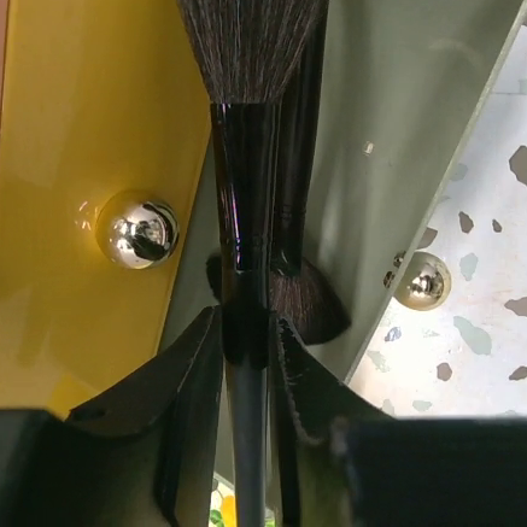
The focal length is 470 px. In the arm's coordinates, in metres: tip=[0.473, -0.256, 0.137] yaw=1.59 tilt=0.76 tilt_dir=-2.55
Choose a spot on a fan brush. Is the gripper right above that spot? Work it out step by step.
Fan brush: pixel (309, 309)
Going straight down, the gripper lands at: (332, 258)
Gap right in the image ≈ -0.008 m
Gap up in the image ≈ -0.024 m
Image right, in the arm's axes = (cos(yaw), sin(yaw)) = (cos(1.59), sin(1.59)) = (-0.019, 1.000)
Image up, in the arm's axes = (-sin(yaw), cos(yaw)) = (-1.000, -0.019)
Move = gap right * image right + gap up * image up = -0.008 * (-0.019, 1.000) + (-0.024) * (-1.000, -0.019) = (0.024, -0.008) m
New position = tip + move = (0.473, -0.256) + (0.024, -0.008) = (0.497, -0.264) m
Distance to move = sqrt(0.024^2 + (-0.008)^2) = 0.025 m
Lined up (within 0.02 m)? 0.025 >= 0.02, so no
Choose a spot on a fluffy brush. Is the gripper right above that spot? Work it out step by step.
Fluffy brush: pixel (247, 179)
Going straight down, the gripper lands at: (332, 258)
Gap right in the image ≈ 0.008 m (measured in the arm's xy plane; from this camera angle, the point appears left of the landing spot)
Gap up in the image ≈ 0.046 m
Image right, in the arm's axes = (cos(yaw), sin(yaw)) = (cos(1.59), sin(1.59)) = (-0.019, 1.000)
Image up, in the arm's axes = (-sin(yaw), cos(yaw)) = (-1.000, -0.019)
Move = gap right * image right + gap up * image up = 0.008 * (-0.019, 1.000) + 0.046 * (-1.000, -0.019) = (-0.046, 0.007) m
New position = tip + move = (0.473, -0.256) + (-0.046, 0.007) = (0.427, -0.249) m
Distance to move = sqrt((-0.046)^2 + 0.007^2) = 0.047 m
Lined up (within 0.02 m)? 0.047 >= 0.02, so no
